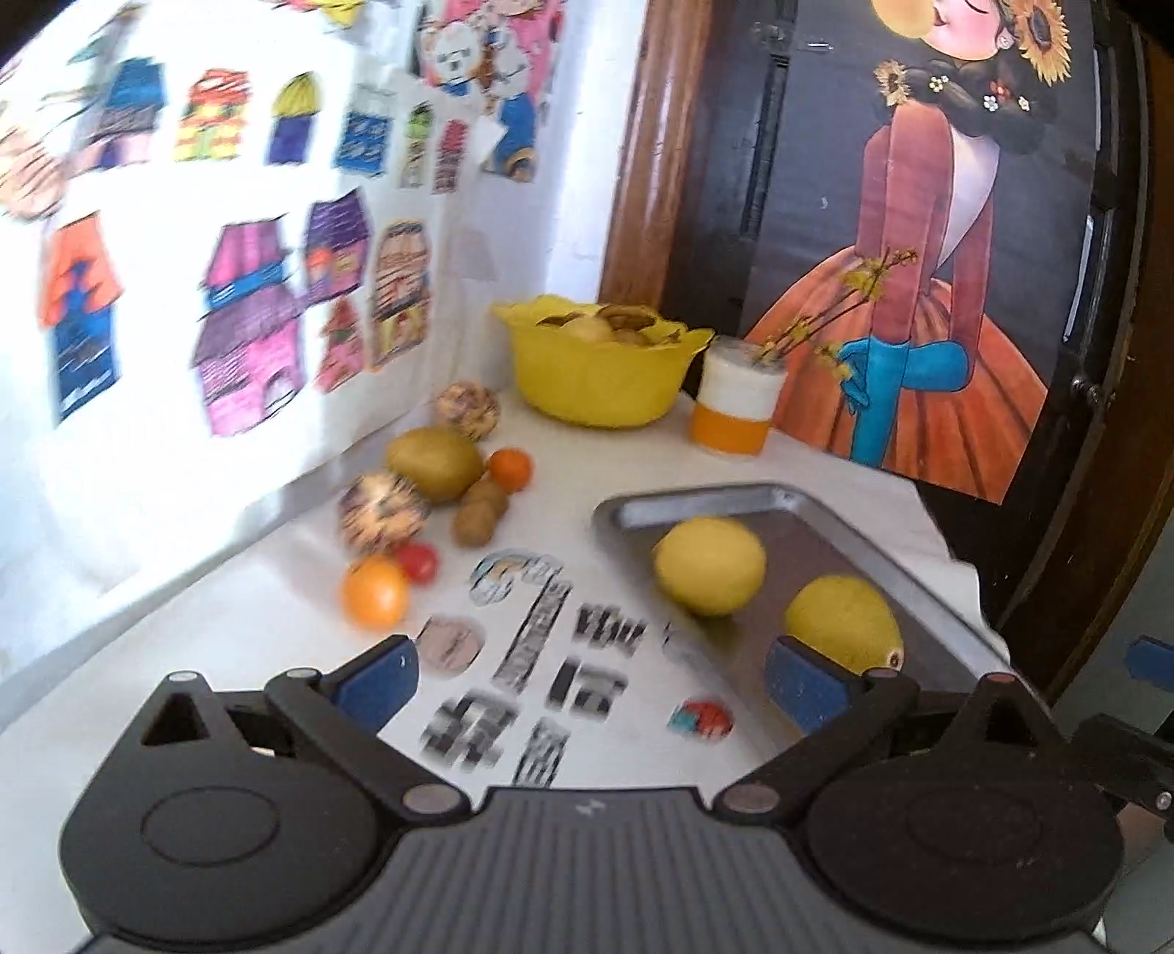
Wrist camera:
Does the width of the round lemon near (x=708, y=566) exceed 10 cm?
No
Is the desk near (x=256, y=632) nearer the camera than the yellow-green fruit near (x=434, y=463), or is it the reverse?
The desk is nearer.
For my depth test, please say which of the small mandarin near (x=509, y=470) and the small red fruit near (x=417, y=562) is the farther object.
My answer is the small mandarin.
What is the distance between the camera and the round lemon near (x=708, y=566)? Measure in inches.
I'd say 11.3 in.
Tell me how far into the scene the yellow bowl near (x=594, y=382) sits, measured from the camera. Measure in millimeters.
The yellow bowl near (x=594, y=382) sits about 478 mm away.
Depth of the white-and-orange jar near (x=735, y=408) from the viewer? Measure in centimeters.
Approximately 50.1 cm.
